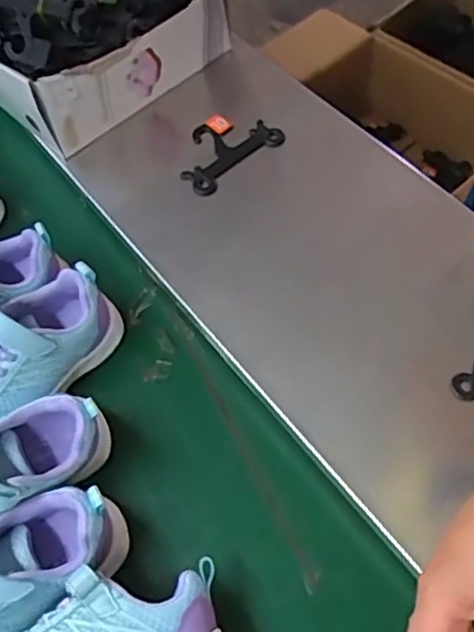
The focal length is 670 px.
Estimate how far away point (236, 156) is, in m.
0.617
